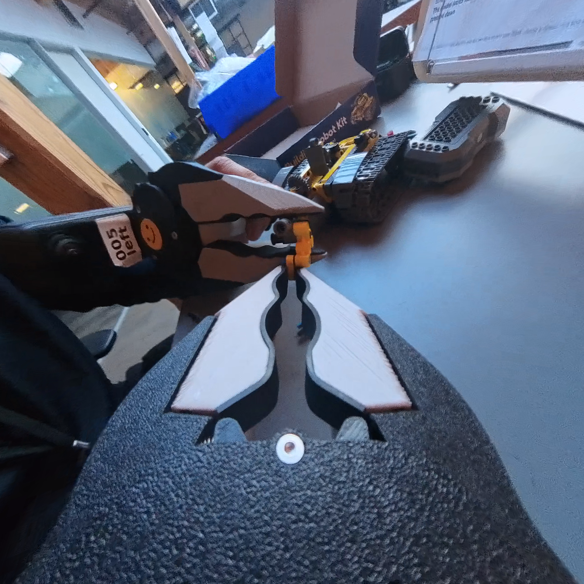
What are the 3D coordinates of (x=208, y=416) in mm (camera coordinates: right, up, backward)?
(-21, -32, -62)

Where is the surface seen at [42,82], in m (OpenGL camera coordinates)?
(-3.191, 2.685, -3.137)

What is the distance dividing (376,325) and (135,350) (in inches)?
77.86

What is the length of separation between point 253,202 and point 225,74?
80.6 centimetres

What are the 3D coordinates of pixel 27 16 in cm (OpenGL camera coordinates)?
(-326.5, 340.0, -302.1)

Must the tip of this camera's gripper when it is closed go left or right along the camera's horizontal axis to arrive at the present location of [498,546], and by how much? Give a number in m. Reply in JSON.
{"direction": "right", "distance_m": 0.034}

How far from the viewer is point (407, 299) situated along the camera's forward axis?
19.7 cm

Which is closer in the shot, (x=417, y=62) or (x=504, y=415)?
(x=504, y=415)

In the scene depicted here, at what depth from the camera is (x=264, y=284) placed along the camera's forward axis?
115mm

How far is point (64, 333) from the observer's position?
311mm

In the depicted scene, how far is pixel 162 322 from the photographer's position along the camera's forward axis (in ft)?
5.769

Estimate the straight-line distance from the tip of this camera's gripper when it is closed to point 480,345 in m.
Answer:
0.127

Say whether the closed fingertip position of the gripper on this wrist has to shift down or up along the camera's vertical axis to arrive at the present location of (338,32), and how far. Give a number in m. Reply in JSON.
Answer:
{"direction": "up", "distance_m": 0.481}

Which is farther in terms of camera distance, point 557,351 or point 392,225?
point 392,225

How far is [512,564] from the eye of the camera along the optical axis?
0.125ft

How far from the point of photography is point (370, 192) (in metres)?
0.244

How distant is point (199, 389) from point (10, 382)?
1.032 feet

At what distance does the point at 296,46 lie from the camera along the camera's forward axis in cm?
60.1

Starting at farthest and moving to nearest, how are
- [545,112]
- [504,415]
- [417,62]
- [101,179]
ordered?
[101,179] > [417,62] > [545,112] > [504,415]

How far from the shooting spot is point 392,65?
1.468ft

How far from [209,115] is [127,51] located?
6.756 m

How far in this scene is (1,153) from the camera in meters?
0.686

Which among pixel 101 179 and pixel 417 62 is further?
pixel 101 179

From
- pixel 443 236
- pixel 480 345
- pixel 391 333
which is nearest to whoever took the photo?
pixel 391 333

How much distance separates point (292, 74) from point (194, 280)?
2.305ft

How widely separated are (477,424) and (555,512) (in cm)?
9.5

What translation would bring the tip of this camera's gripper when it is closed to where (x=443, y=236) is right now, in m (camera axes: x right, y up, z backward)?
(0.135, 0.036, -0.065)
